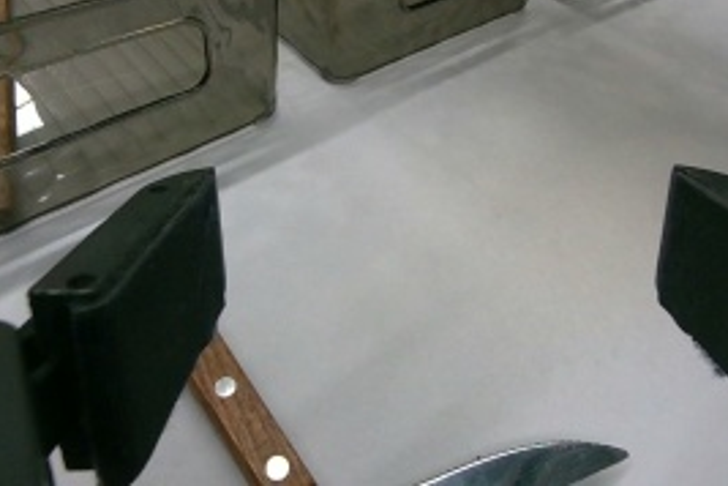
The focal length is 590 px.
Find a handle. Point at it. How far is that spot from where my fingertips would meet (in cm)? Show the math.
Where the fingertips would meet: at (445, 198), depth ≈ 11.4 cm
Handle: at (244, 421), depth ≈ 16.1 cm
Ahead = object depth - fingertip depth = 16.1 - 11.4 = 4.7 cm
Right of the fingertips ≈ -5.1 cm
Down from the fingertips ≈ 6.4 cm
Straight-line distance = √(ahead² + right² + down²) = √(4.7² + (-5.1)² + 6.4²) = 9.4 cm
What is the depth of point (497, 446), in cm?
17.4
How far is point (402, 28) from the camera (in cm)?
28.7
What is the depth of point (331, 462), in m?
0.164
